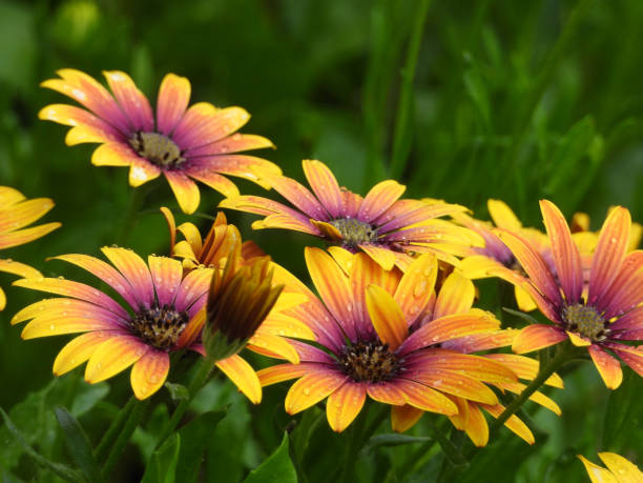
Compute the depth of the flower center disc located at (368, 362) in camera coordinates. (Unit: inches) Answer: Depth: 13.4in.
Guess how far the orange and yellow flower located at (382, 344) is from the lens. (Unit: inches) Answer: 13.5in.
